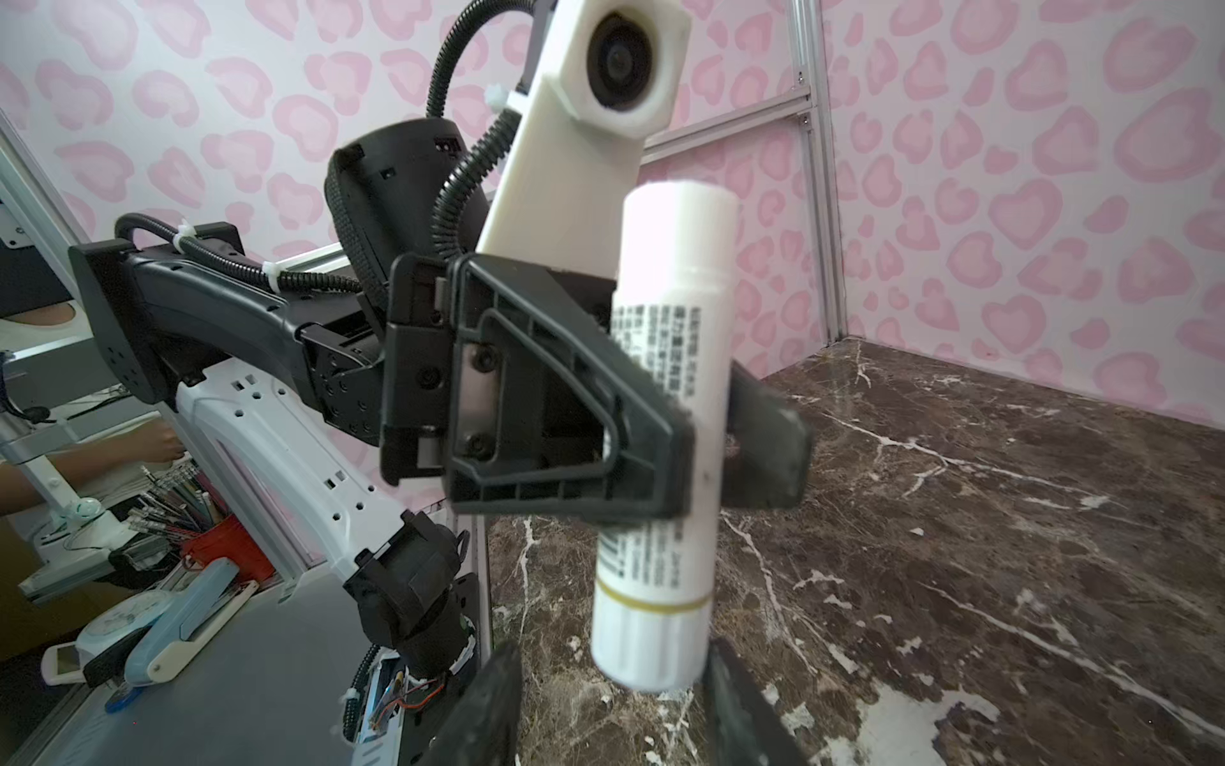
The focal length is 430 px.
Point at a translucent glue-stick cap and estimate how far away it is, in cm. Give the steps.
Pixel: (678, 221)
Edges: (622, 232), (734, 232)
Size in pixels = 734 − 622 = 112 px
Actual size ≈ 2.2 cm
Distance = focal length × actual size ÷ size in pixels = 430 × 2.2 ÷ 112 = 8.4 cm
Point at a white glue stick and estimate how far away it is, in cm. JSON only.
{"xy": [674, 307], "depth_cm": 7.9}
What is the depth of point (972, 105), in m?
0.53
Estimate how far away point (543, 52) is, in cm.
12.0
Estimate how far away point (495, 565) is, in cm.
54.6
